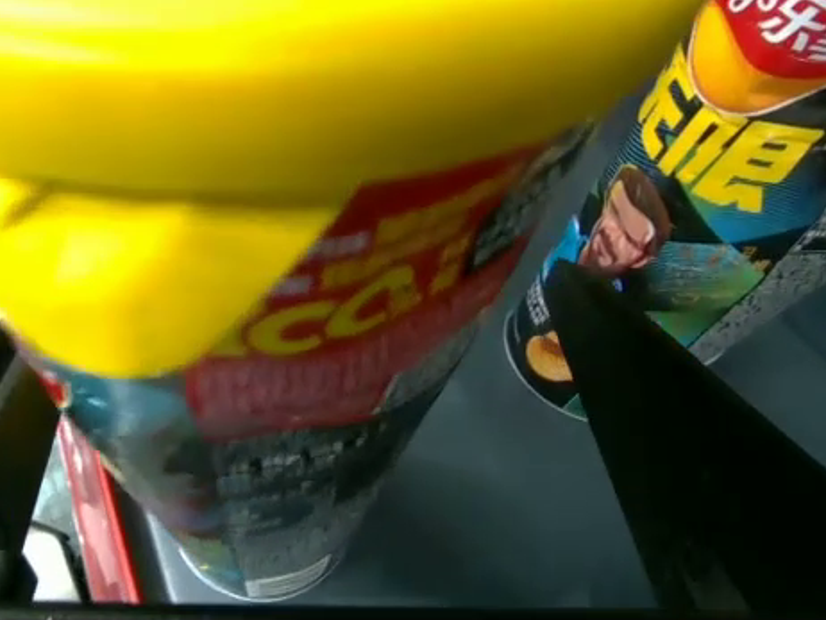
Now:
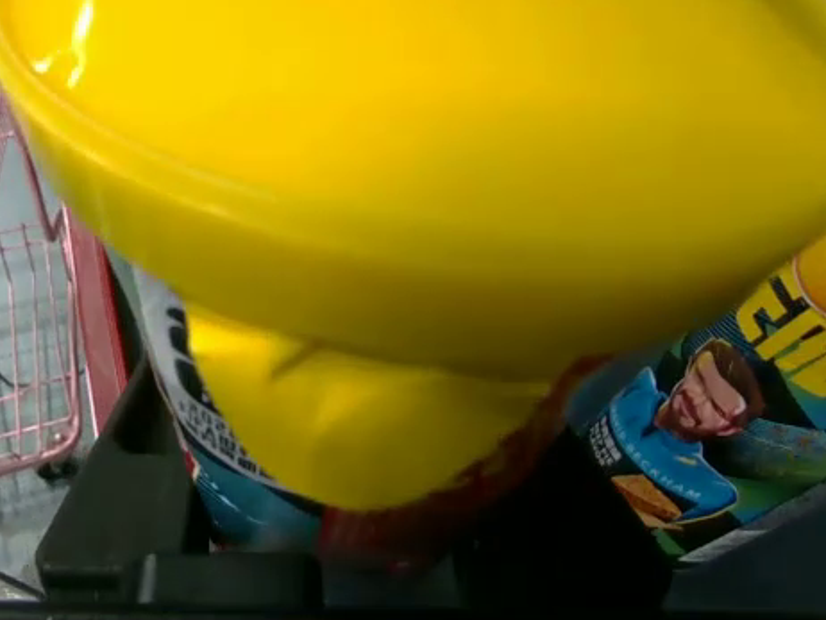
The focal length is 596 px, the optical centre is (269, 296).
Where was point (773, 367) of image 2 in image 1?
[675, 181]
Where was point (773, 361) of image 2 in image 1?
[674, 175]
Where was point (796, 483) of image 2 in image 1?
[713, 308]
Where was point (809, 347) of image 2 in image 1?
[705, 151]
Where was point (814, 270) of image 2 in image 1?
[705, 58]
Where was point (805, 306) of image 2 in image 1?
[699, 105]
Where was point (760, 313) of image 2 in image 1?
[661, 125]
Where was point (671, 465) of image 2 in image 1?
hidden
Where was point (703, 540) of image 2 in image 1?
hidden
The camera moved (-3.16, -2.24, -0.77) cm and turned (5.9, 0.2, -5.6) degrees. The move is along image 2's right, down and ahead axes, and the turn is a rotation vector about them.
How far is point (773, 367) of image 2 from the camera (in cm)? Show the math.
Match in image 1: (675, 181)
Lens distortion: small
Without the rotation = (675, 181) rotated by (-5.9, -0.2, 5.6) degrees = (674, 283)
Shift in x = 674 - 773 = -99 px
Pixels from centre = 674 - 269 = 405 px
Depth = (focal length * move right - pixels from centre * move ahead) / shift = (596 * (-3.16) - 405 * (-0.77)) / (-99) = (-1883.36 - (-311.85)) / (-99) = -1571.51 / (-99) = 15.9 cm
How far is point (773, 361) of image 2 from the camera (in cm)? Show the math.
Match in image 1: (674, 175)
Lens distortion: small
Without the rotation = (674, 175) rotated by (-5.9, -0.2, 5.6) degrees = (673, 277)
Shift in x = 673 - 773 = -100 px
Pixels from centre = 673 - 269 = 404 px
Depth = (focal length * move right - pixels from centre * move ahead) / shift = (596 * (-3.16) - 404 * (-0.77)) / (-100) = (-1883.36 - (-311.08)) / (-100) = -1572.28 / (-100) = 15.7 cm
